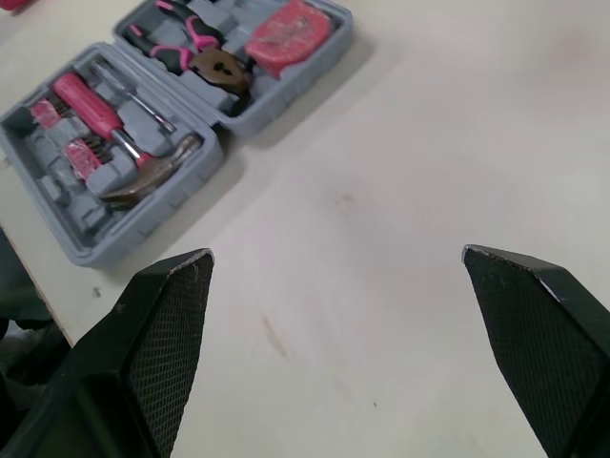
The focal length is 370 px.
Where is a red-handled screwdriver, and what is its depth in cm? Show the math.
Location: (98, 114)
Opposite edges: (93, 130), (112, 110)
Apparent span = sqrt((112 - 93)^2 + (130 - 110)^2) = 28 px
Actual span: about 2.1 cm
Depth = focal length * actual span / apparent span = 370 * 2.1 / 28 = 27.8 cm
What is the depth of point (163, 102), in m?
0.270
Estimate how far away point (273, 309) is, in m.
0.200
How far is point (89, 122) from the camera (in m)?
0.288
